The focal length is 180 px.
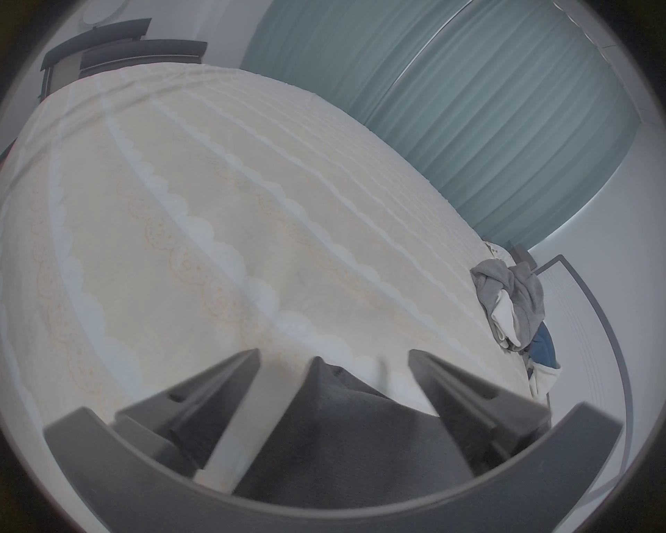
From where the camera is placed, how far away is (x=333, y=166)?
25.1 centimetres

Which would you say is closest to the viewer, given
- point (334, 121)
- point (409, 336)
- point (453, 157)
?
point (409, 336)

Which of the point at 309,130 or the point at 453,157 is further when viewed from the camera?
the point at 453,157

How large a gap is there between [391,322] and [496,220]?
1.646 meters

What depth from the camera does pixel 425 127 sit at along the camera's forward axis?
3.316 ft

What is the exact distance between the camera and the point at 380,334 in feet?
0.420

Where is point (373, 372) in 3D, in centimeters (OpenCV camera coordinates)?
(2.7, 7.0, 10.8)

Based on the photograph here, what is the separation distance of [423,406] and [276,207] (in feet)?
0.661

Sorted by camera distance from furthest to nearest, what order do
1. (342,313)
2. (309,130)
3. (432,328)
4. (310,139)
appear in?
(309,130)
(310,139)
(432,328)
(342,313)

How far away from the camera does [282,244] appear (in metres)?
0.126

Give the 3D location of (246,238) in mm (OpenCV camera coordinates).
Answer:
(-57, -19, 112)

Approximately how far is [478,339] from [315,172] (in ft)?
1.114

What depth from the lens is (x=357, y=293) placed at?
139 millimetres

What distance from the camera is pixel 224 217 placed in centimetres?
11.1

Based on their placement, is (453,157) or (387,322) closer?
(387,322)

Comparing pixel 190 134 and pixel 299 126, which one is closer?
pixel 190 134

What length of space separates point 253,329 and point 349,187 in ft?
0.709

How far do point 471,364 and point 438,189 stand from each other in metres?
1.434

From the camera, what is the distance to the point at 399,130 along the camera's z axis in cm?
110.7

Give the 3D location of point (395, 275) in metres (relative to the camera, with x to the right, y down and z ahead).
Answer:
(0.065, 0.009, 0.179)

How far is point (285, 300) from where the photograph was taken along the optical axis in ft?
0.344

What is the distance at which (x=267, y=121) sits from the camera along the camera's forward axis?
23.8 cm

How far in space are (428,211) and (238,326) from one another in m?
0.497
